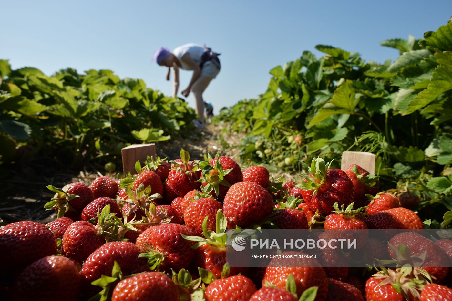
Which has the larger distance to the camera, the bending woman near (193, 64) or the spot at pixel (269, 251)?
The bending woman near (193, 64)
Which is the more distant of the spot at pixel (349, 118) and the spot at pixel (278, 224)?
The spot at pixel (349, 118)
Compute the norm of the vector from the bending woman near (193, 64) to the spot at pixel (195, 212).
361 centimeters
How far is the spot at pixel (195, 212) from me, looking through this camera?
104 centimeters
how far is the spot at pixel (269, 251) from the spot at pixel (349, 118) in real life
127 centimeters
